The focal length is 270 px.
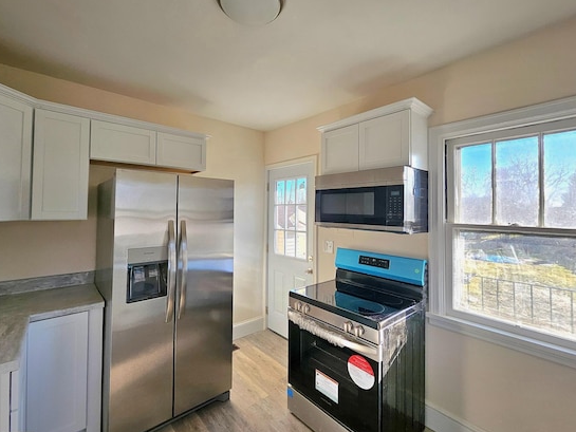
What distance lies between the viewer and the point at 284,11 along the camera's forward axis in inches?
53.5

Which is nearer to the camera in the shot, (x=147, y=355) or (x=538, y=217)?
(x=538, y=217)

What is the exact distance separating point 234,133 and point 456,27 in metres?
2.37

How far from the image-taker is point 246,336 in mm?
3340

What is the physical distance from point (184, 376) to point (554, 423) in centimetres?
226

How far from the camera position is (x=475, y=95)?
1748 millimetres

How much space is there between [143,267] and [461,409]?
232 centimetres

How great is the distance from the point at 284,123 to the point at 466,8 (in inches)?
80.7

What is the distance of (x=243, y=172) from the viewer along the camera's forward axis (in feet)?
10.9

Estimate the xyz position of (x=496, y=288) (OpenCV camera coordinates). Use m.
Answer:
(1.34, 0.46, 1.75)

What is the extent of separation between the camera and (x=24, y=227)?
2.05m

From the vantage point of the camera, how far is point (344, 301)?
1.89 meters

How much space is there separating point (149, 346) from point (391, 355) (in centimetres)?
156

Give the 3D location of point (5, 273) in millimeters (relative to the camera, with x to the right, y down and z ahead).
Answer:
(-2030, 404, 1991)

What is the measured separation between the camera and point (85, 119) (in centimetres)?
201

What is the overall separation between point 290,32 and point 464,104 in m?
1.25

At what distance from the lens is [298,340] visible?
2.04 meters

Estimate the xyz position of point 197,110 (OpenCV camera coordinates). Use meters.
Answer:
(-0.95, -1.11, 2.80)

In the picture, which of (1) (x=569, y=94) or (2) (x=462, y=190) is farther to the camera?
(2) (x=462, y=190)

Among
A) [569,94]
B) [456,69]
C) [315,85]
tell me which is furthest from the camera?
[315,85]

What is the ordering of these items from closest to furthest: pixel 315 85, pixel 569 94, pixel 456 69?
pixel 569 94 → pixel 456 69 → pixel 315 85

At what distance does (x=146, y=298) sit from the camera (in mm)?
1859

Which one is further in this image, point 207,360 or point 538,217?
point 207,360
